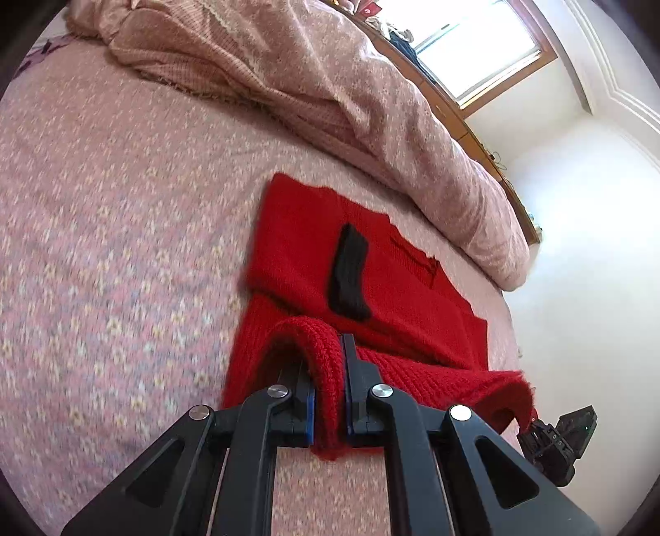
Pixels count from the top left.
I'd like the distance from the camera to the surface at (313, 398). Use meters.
It's about 0.076 meters away.
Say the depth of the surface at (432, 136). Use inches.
Its depth is about 13.5 inches.
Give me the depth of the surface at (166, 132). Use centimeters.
Somewhere near 19.5 centimeters.
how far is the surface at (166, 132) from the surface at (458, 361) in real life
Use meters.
Around 0.448 meters, point to point.
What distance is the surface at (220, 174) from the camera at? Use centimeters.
I'd say 22.4 centimeters.
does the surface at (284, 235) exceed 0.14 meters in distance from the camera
yes
